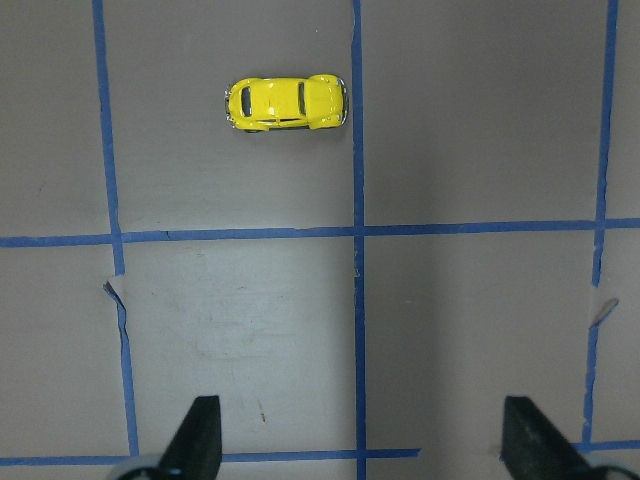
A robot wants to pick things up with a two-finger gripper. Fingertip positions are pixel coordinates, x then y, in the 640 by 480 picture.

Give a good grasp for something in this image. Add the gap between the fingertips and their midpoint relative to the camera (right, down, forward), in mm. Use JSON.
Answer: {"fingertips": [[285, 70], [289, 140]], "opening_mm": 65, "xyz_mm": [-35, -126, 439]}

